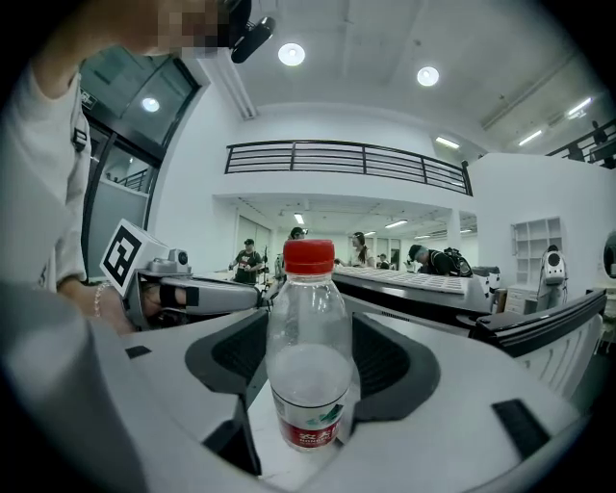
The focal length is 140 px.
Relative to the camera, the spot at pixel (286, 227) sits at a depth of 6.60 meters.
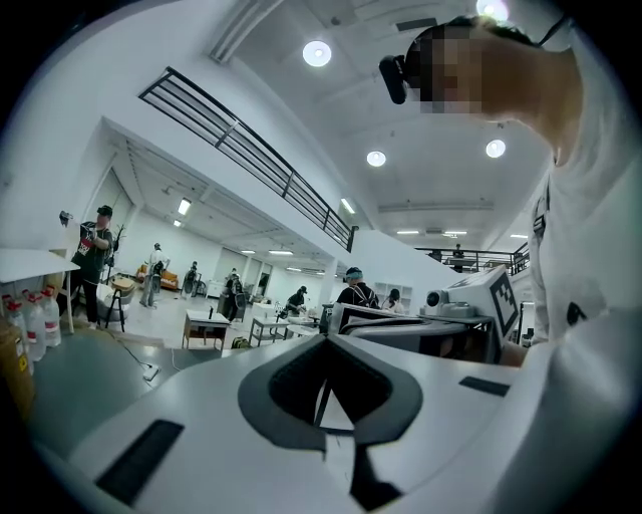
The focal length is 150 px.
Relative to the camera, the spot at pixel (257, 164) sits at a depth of 2.36 meters.
